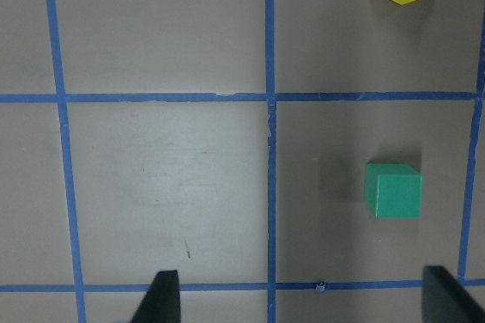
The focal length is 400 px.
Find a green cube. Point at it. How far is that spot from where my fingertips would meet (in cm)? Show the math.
Where the fingertips would meet: pixel (297, 276), depth: about 16.0 cm
Green cube: pixel (393, 184), depth: about 42.7 cm
Forward = object depth - fingertip depth = 42.7 - 16.0 = 26.7 cm
Right of the fingertips: about 12.3 cm
Down from the fingertips: about -0.4 cm
Straight-line distance = sqrt(forward^2 + right^2 + down^2) = sqrt(26.7^2 + 12.3^2 + (-0.4)^2) = 29.4 cm
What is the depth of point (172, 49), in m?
0.444
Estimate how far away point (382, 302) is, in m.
0.508
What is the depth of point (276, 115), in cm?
46.0
